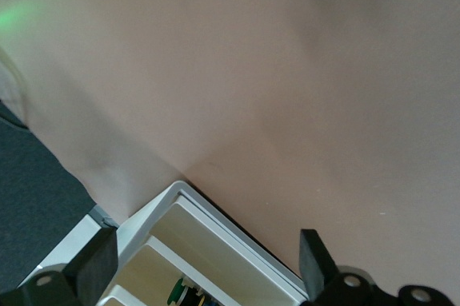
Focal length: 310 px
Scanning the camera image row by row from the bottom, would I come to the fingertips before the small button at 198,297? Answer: nope
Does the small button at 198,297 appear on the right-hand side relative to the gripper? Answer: nope
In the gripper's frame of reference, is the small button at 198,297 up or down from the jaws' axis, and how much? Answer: 7.9in down
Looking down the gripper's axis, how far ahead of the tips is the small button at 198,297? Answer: 10.1in
